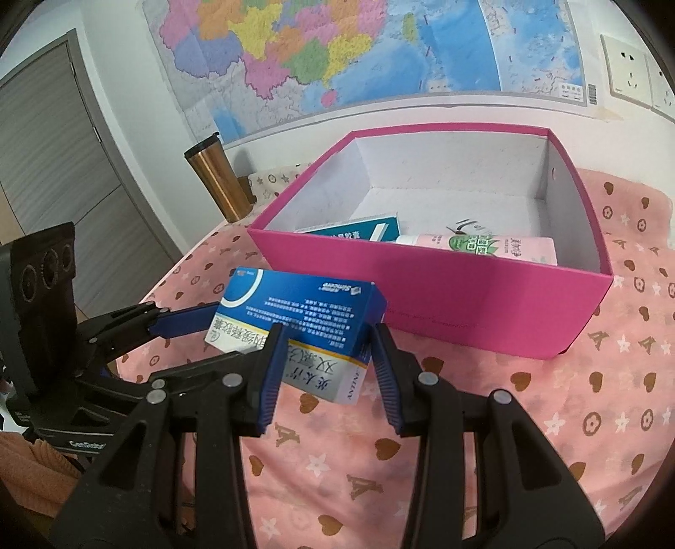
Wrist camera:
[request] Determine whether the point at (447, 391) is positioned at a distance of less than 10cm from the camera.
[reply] Yes.
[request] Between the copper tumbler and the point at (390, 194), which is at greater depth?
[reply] copper tumbler
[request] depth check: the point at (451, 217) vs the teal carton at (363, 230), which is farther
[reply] point at (451, 217)
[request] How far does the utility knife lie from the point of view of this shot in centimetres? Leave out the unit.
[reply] Not in view.
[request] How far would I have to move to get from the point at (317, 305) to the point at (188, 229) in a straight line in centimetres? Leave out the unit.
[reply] 131.7
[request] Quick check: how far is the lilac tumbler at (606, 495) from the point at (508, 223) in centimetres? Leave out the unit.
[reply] Lilac tumbler not found.
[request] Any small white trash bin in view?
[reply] No.
